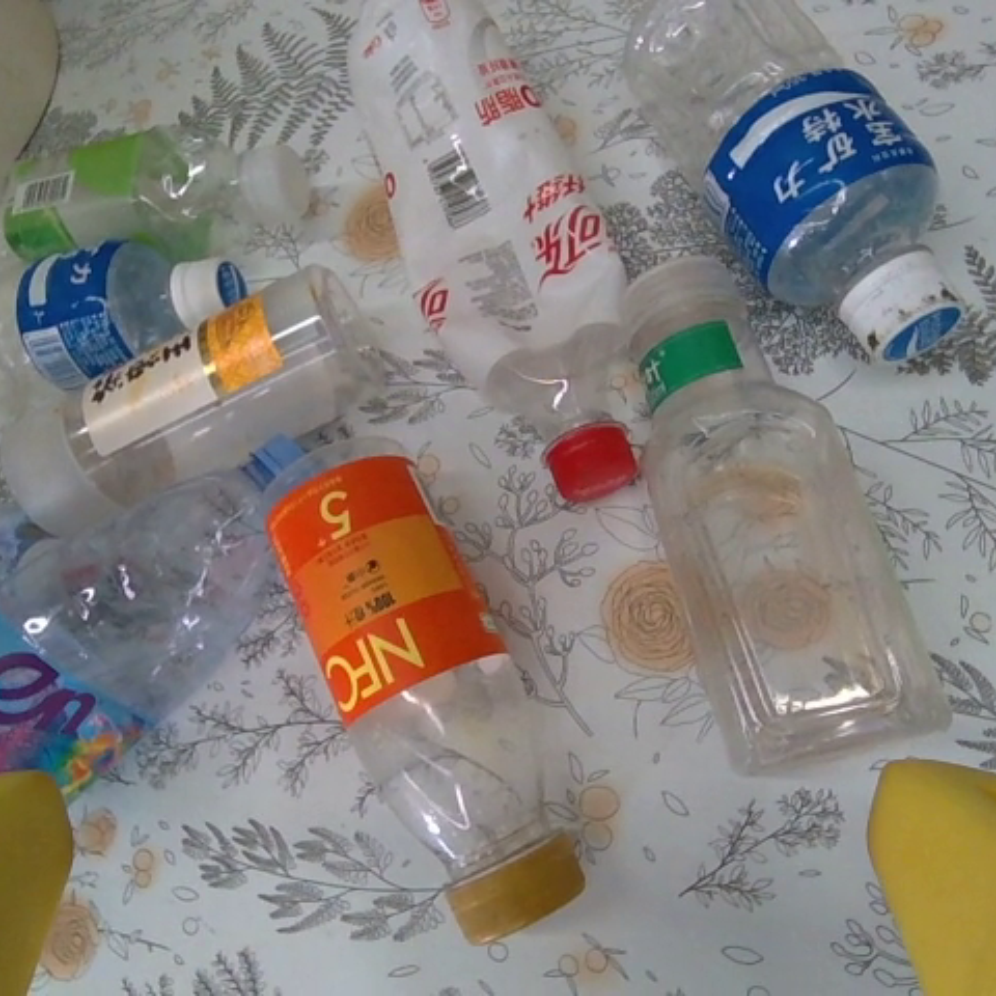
Shove the red cap seen at column 590, row 461 away from the blue-labelled bottle seen at column 816, row 181: does it go left or right in this picture?
A) left
B) right
Answer:
A)
To shift the view from the red cap seen at column 590, row 461 toward the blue-labelled bottle seen at column 816, row 181, should the camera pan right or left?
A) left
B) right
Answer:
B)
